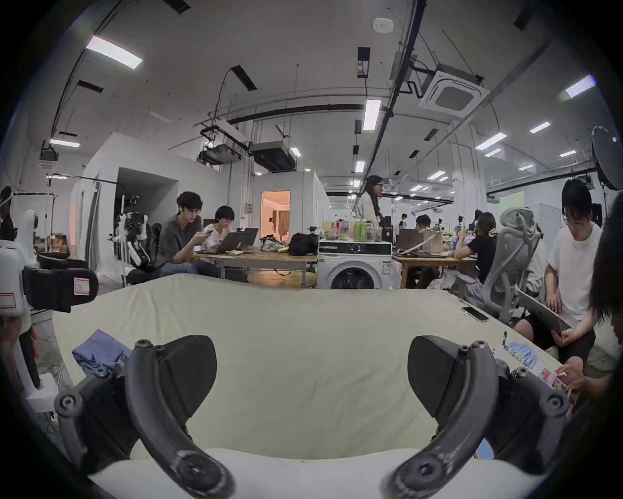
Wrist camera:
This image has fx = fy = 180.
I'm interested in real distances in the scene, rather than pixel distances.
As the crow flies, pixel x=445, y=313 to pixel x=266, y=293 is 95 cm.
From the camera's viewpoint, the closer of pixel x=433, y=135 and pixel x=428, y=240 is pixel x=428, y=240.
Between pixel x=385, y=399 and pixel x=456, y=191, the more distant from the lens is pixel x=456, y=191.
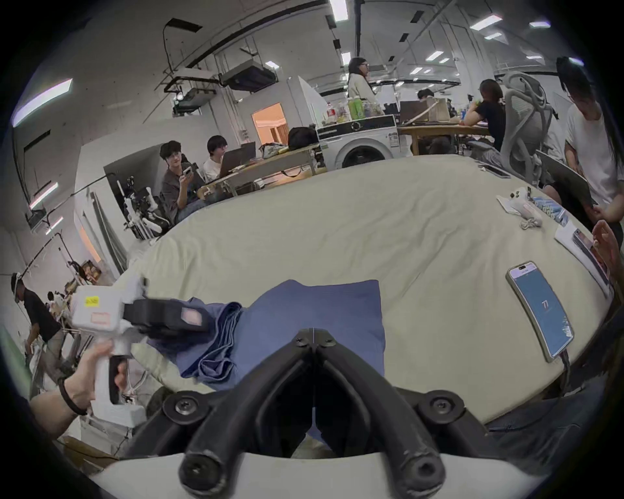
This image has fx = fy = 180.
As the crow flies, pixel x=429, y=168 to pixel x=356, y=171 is 37 cm.
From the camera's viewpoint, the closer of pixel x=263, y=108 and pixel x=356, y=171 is pixel x=356, y=171.
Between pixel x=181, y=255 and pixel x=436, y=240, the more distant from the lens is pixel x=181, y=255.
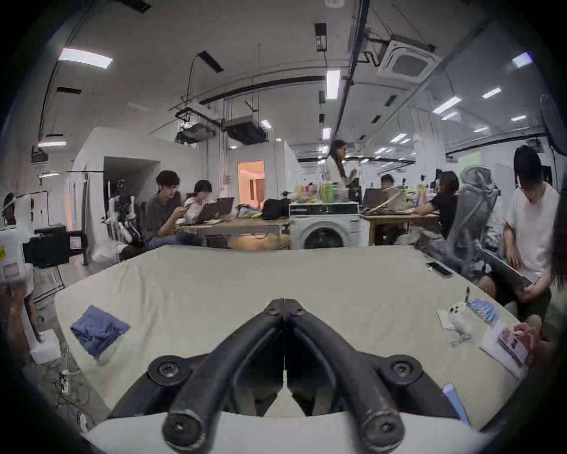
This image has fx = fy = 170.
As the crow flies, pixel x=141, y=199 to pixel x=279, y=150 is 533 cm.
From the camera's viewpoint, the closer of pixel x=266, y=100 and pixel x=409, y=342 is pixel x=409, y=342.
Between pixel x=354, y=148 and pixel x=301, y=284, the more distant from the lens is pixel x=354, y=148.
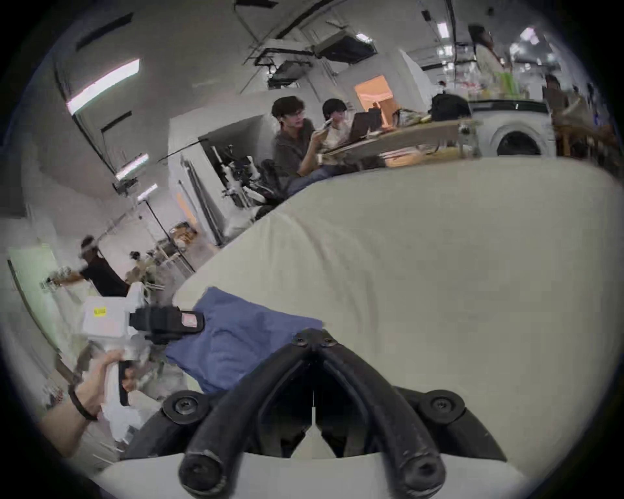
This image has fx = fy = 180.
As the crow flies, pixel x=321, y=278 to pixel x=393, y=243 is 15 cm.
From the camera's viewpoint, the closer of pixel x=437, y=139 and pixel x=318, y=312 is pixel x=318, y=312.
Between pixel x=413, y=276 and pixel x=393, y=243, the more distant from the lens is pixel x=393, y=243.
